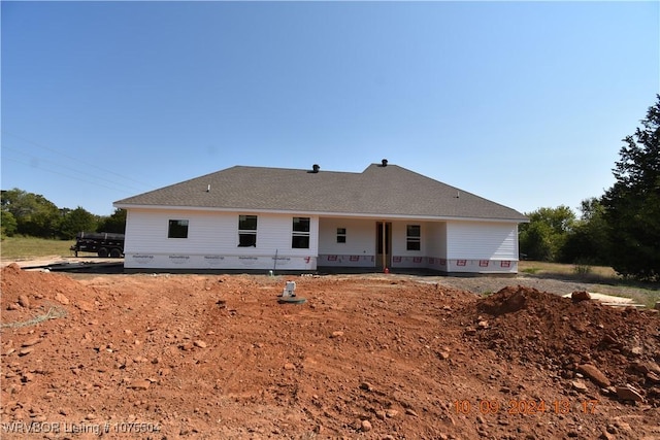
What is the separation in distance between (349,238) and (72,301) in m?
13.9

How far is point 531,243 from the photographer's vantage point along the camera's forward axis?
3875cm

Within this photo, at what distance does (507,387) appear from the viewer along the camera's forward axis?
4.30 metres

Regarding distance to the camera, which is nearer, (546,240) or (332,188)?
(332,188)

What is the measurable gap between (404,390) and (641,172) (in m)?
22.8

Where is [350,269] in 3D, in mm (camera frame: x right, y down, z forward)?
(1080, 2658, 17922)

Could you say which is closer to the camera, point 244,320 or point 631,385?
point 631,385

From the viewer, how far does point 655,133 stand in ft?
62.0

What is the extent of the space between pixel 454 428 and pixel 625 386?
8.60 ft

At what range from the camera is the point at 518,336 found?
5.62 m

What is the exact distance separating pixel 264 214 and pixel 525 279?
12583mm

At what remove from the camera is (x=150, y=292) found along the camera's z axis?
30.0 feet

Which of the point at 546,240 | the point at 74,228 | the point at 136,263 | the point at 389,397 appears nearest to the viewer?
the point at 389,397

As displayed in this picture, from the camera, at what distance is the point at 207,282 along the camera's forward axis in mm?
11633

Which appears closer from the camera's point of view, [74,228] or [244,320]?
[244,320]

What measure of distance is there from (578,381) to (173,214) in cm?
1555

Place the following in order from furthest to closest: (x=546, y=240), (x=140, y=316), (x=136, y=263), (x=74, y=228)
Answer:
(x=74, y=228), (x=546, y=240), (x=136, y=263), (x=140, y=316)

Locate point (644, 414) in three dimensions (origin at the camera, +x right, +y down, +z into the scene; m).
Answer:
(3.57, 2.21, 3.79)

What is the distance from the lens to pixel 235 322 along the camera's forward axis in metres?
6.68

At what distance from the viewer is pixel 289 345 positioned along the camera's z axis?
5438 millimetres

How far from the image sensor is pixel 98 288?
8.97m

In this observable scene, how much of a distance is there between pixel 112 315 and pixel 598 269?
1285 inches

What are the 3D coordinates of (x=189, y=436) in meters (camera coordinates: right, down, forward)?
(-1.31, 2.02, 3.11)
